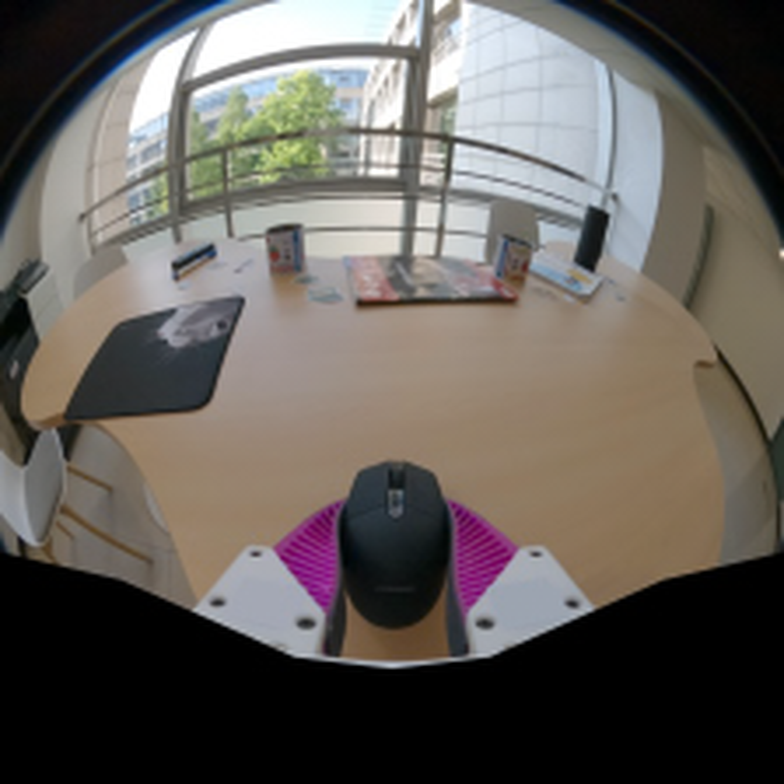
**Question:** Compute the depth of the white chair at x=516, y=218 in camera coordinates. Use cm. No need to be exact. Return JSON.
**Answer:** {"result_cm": 133}

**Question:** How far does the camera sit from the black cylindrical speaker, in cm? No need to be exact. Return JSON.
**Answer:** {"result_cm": 64}

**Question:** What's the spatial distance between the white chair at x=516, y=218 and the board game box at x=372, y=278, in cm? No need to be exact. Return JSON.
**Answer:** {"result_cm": 129}

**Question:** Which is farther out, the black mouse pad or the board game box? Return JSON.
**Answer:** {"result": "board game box"}

